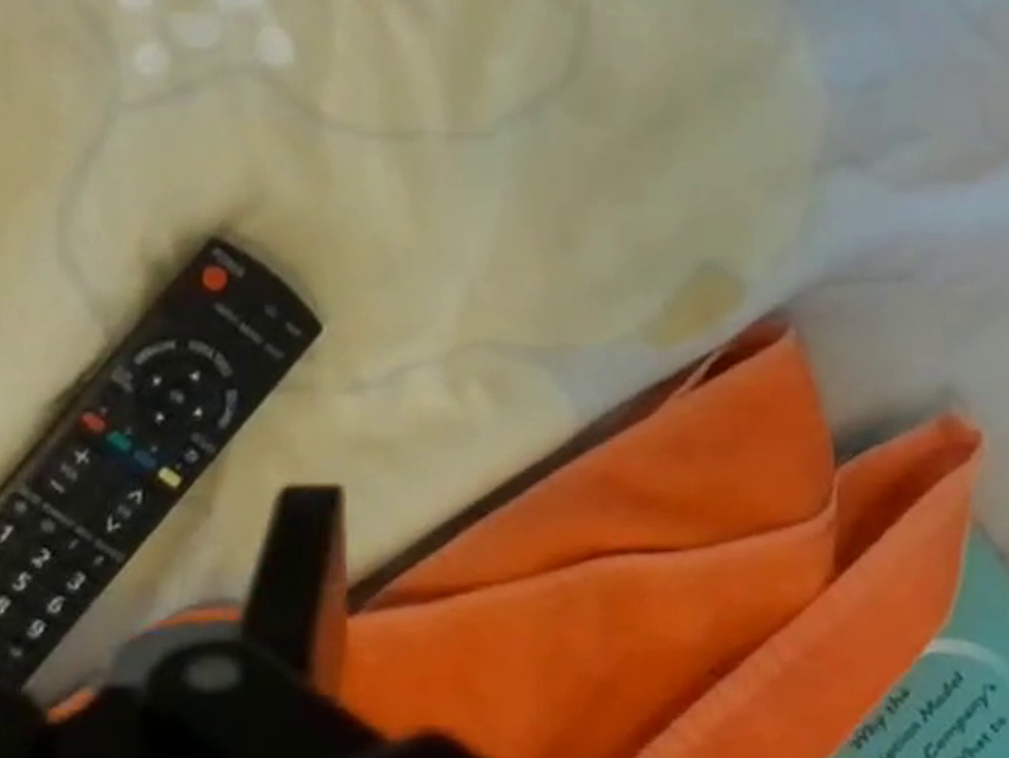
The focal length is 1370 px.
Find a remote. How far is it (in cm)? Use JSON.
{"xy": [0, 593], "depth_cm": 44.9}
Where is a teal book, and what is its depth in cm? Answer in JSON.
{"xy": [995, 747], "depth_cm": 57.4}
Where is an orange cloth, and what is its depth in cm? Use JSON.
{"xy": [654, 636], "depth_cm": 49.7}
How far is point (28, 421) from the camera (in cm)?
45.7
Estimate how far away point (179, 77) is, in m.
0.458
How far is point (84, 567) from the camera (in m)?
0.454
